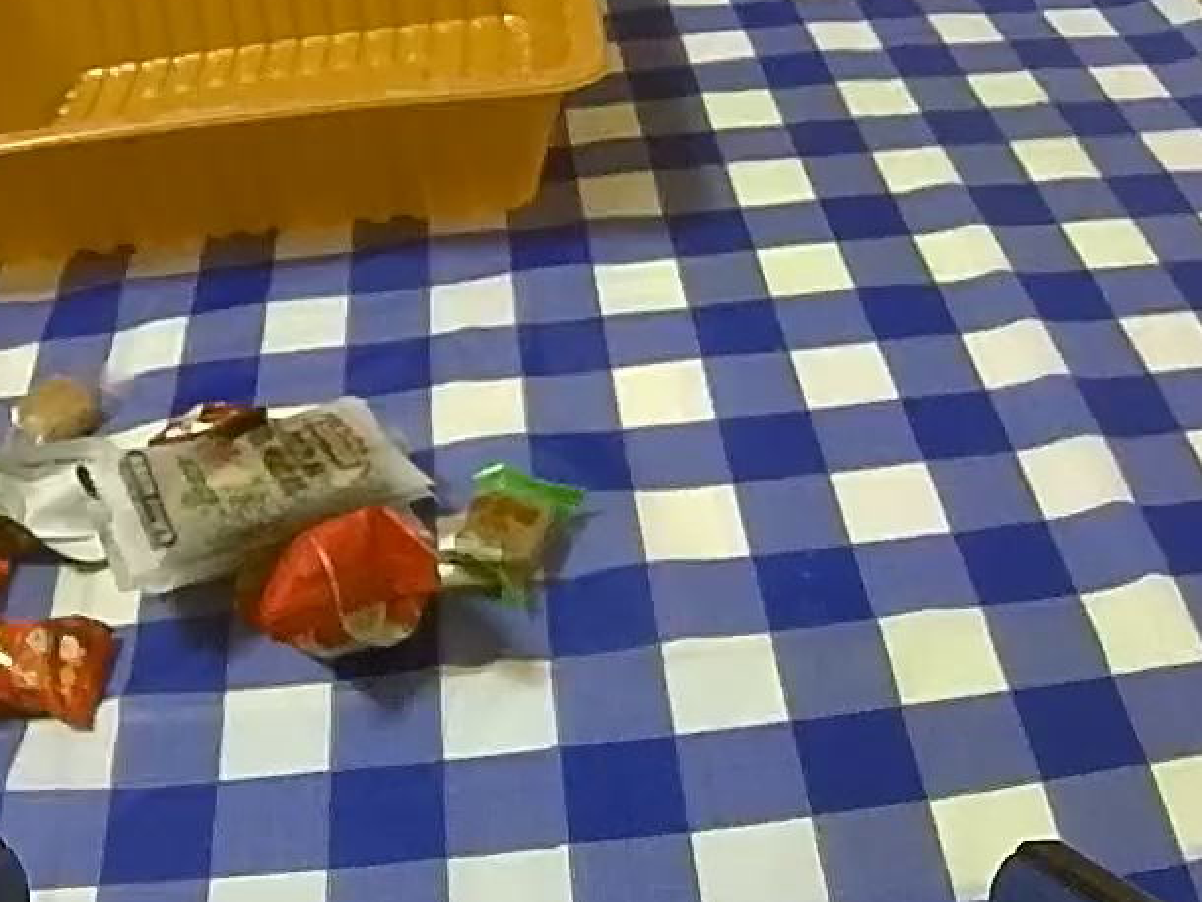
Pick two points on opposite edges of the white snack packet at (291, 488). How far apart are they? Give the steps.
Physical size ≈ 8.8 cm
Endpoints: (94, 522), (417, 467)
Apparent size = √((417 - 94)² + (522 - 467)²) = 328 px
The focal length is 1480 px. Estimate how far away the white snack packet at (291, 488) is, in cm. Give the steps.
Distance from the camera = focal length × physical size / apparent size = 1480 × 8.8 / 328 = 39.7 cm
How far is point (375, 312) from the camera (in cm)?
48.5
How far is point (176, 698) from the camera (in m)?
0.37
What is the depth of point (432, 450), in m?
0.43
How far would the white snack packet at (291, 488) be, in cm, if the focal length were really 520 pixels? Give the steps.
Distance from the camera = focal length × physical size / apparent size = 520 × 8.8 / 328 = 14.0 cm
